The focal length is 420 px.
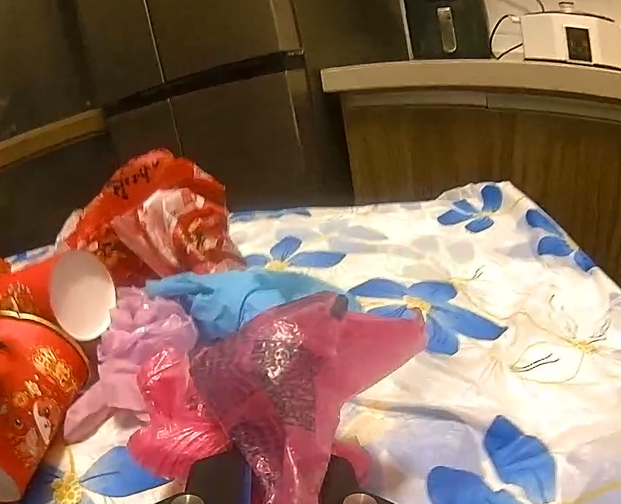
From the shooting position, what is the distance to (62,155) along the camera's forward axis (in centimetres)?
116.3

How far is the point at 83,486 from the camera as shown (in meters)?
0.150

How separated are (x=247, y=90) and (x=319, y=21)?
0.780 ft

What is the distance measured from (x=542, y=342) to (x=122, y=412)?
23.4cm

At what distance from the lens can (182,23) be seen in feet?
2.820

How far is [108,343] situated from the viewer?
0.688 ft

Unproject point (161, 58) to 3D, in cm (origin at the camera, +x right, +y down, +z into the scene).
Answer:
(-35.4, -49.9, 94.6)

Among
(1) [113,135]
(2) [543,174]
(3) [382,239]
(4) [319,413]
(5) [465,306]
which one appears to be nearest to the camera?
(4) [319,413]

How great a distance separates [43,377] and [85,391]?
33 millimetres

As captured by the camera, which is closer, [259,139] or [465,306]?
[465,306]

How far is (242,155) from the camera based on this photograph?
0.949m

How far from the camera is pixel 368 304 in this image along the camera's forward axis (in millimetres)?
259

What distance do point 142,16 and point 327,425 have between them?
3.706 ft

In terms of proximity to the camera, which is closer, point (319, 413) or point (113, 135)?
point (319, 413)

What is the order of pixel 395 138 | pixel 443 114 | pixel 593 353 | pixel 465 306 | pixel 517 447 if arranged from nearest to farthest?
pixel 517 447
pixel 593 353
pixel 465 306
pixel 443 114
pixel 395 138

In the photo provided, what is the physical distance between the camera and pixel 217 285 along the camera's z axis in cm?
23.5

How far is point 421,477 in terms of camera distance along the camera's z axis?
0.143m

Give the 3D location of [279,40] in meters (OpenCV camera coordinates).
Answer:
(-0.052, -0.423, 0.772)

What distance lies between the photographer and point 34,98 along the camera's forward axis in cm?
107.8

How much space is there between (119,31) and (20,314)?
1088 mm

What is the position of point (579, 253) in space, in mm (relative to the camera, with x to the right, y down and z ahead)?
(229, -8, 311)

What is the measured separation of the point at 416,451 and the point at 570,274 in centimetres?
21.4
